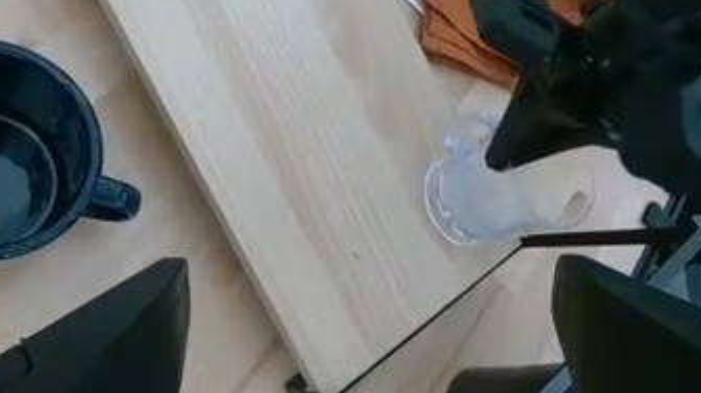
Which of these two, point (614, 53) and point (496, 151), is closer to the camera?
point (614, 53)

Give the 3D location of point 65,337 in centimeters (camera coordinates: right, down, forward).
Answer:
(-3.2, 1.6, 7.5)

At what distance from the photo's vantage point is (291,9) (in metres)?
0.441

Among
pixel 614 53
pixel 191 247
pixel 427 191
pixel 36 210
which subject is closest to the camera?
pixel 614 53

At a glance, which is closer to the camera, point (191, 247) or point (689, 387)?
point (689, 387)

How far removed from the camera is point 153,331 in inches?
3.43

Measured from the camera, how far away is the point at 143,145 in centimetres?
41.8

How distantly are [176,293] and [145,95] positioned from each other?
1.159 ft

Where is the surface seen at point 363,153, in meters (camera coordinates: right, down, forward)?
(0.008, -0.029, 0.450)

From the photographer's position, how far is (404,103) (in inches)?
18.73

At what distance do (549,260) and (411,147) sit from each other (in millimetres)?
190

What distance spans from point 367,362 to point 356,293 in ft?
0.140

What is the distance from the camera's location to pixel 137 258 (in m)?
0.404

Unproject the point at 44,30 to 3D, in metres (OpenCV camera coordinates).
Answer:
(-0.186, -0.101, 0.398)

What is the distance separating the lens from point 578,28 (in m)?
0.339

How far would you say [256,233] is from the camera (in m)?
0.400

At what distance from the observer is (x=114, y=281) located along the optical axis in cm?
39.6

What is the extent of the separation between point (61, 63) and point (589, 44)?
29.9cm

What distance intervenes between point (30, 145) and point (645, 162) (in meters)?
0.328

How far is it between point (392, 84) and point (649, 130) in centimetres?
20.4

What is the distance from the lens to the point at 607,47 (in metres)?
0.327

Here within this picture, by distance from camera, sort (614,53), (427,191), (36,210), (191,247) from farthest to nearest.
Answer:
(427,191), (191,247), (36,210), (614,53)

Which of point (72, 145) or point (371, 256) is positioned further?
point (371, 256)
